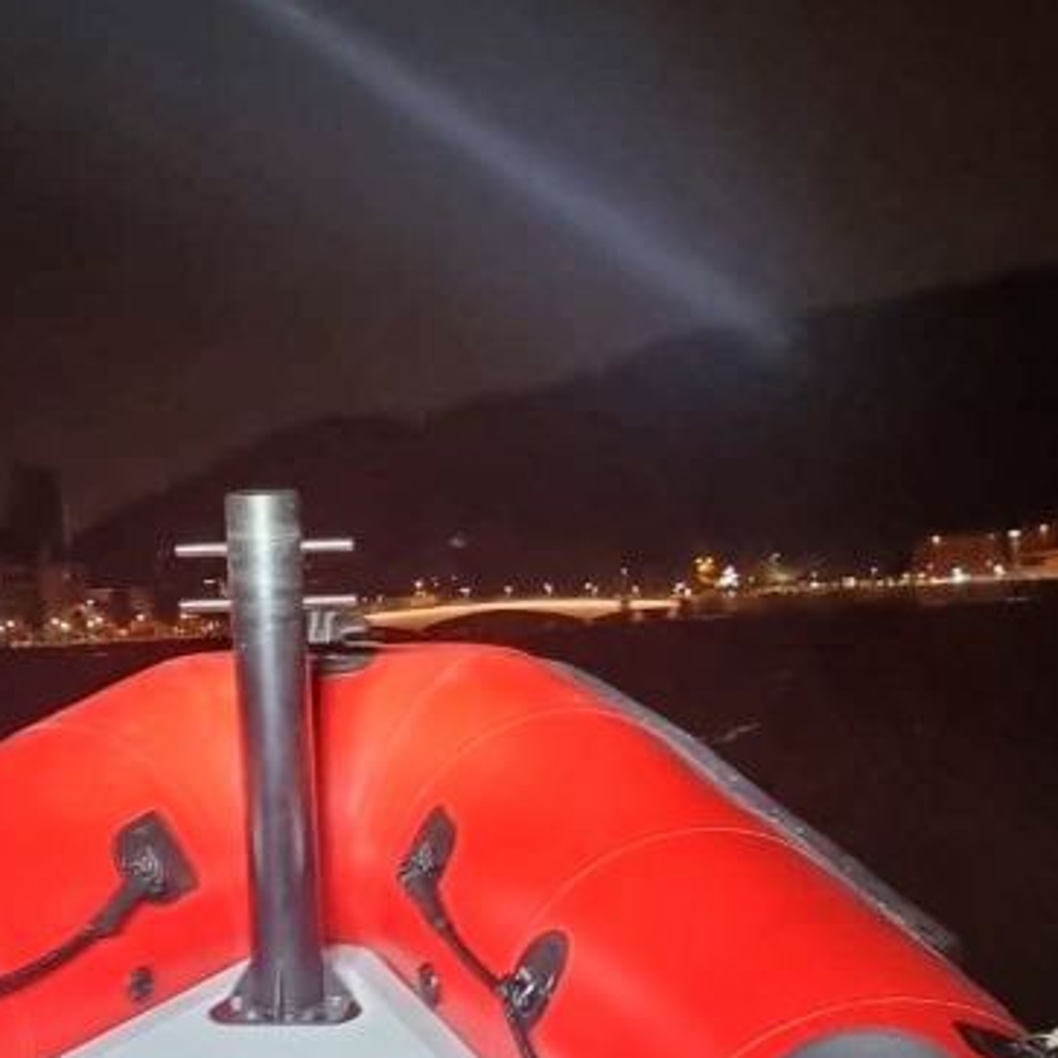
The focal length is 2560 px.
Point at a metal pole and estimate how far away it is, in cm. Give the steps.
Location: (275, 767)
Opposite edges: (260, 488), (292, 1027)
Apparent size = √((292 - 260)² + (1027 - 488)²) = 540 px
Physical size ≈ 66.8 cm
Depth = focal length × physical size / apparent size = 2560 × 66.8 / 540 = 316.7 cm
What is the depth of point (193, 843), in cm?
339.8
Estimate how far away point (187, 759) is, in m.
3.492
